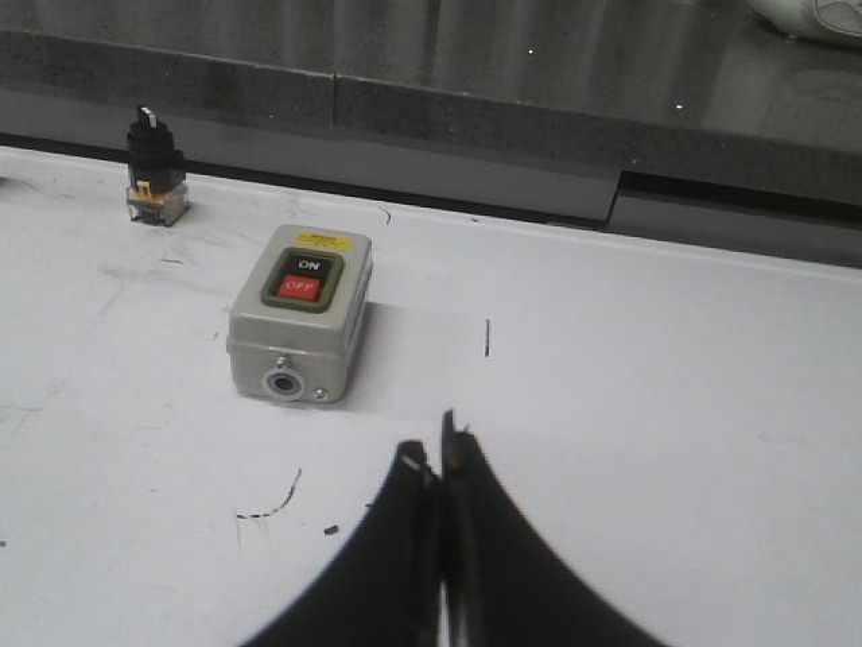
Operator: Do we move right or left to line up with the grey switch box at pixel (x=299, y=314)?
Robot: left
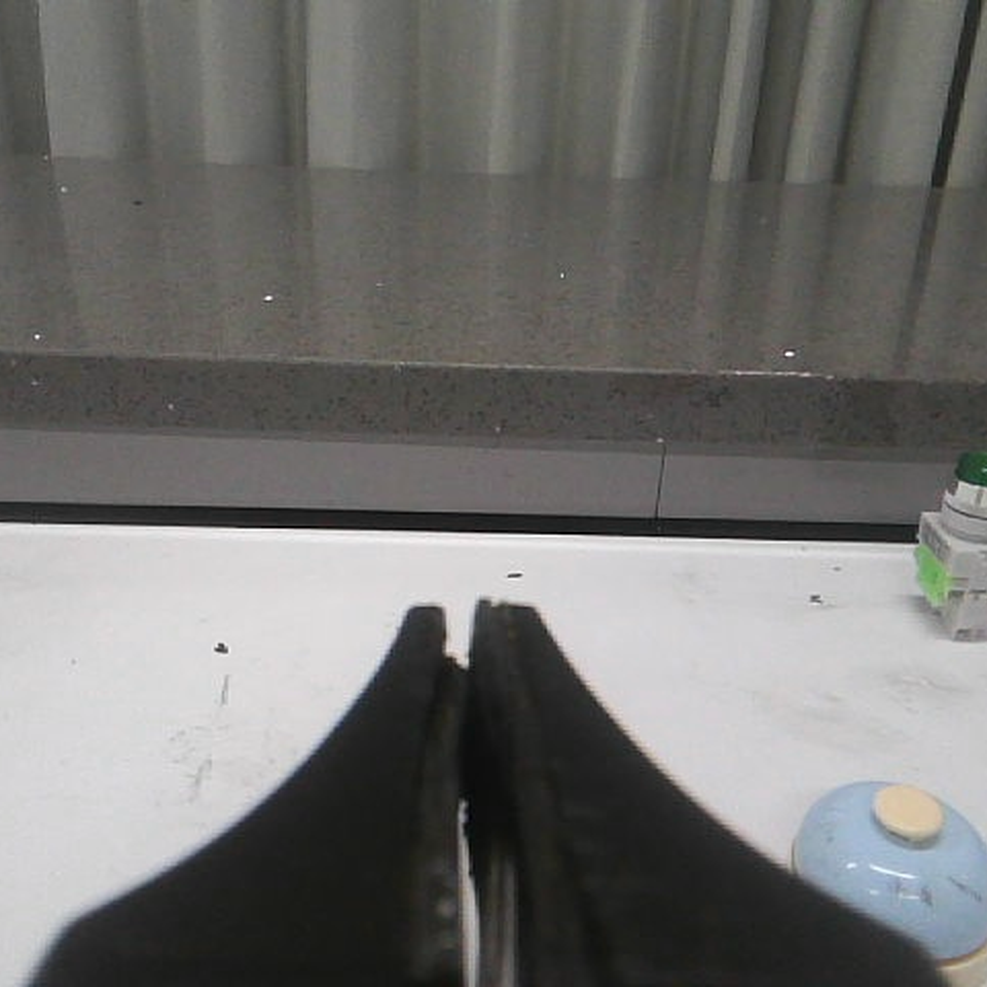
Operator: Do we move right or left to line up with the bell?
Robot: right
